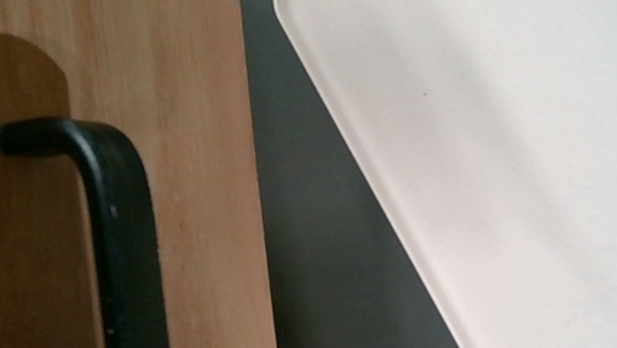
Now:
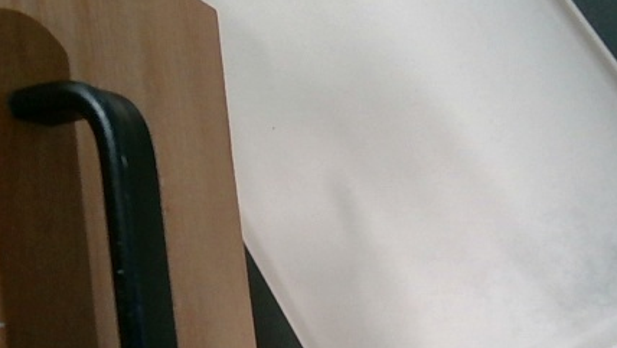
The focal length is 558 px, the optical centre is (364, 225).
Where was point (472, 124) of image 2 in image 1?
out of view
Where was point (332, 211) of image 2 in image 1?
[491, 191]
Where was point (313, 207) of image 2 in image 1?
[468, 185]
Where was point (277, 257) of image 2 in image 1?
[423, 240]
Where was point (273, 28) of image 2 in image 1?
out of view
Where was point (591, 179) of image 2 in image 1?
out of view
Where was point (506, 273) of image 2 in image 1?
out of view
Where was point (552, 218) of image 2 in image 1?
out of view
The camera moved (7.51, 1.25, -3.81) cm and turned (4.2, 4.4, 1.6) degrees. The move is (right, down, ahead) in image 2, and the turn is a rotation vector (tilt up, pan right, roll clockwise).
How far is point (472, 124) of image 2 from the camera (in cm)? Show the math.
In image 1: out of view, so can't triangulate
Depth by eye ≈ 36.2 cm
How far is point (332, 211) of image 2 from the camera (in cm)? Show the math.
In image 1: (491, 191)
Lens distortion: small
Without the rotation = (491, 191) rotated by (-4.2, -4.4, -1.6) degrees = (446, 229)
Parallax in x = 446 − 332 = 114 px
Pixels from centre = 446 − 364 = 82 px
Depth = (focal length × move right − pixels from centre × move ahead) ÷ parallax = (558 × 7.51 − 82 × (-3.81)) ÷ 114 = (4190.58 − (-312.42)) ÷ 114 = 4503 ÷ 114 = 39.5 cm
